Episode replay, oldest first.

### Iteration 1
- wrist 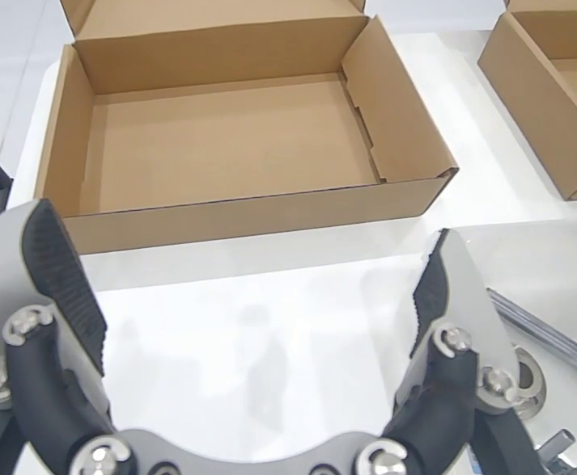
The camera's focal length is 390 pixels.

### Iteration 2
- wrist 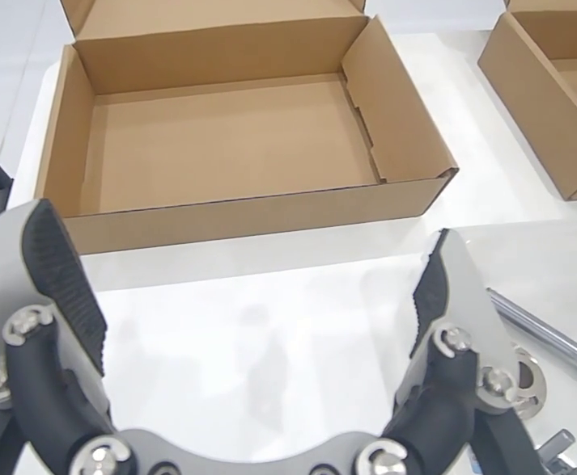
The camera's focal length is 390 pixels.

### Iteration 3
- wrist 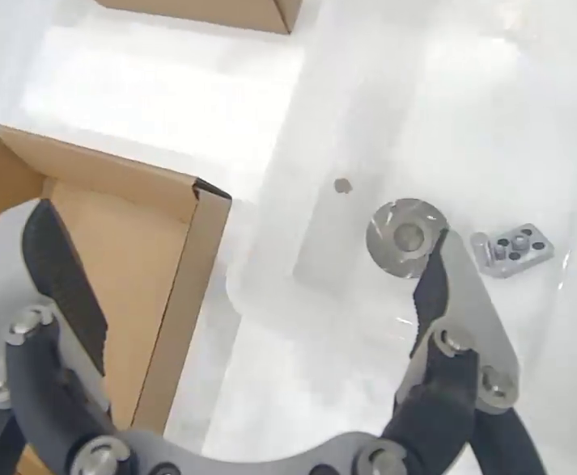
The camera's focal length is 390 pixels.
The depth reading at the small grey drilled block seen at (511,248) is 11 inches.
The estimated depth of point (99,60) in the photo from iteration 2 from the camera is 14 inches.
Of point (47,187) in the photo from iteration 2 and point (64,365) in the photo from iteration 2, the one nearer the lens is point (64,365) in the photo from iteration 2.
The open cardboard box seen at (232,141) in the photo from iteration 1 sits 15 inches from the camera.
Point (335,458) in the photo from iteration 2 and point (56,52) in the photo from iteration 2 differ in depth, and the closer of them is point (335,458) in the photo from iteration 2.
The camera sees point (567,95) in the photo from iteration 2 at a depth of 15 inches.
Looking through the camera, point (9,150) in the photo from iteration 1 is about 31 inches away.
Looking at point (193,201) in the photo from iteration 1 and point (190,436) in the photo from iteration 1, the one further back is point (193,201) in the photo from iteration 1.
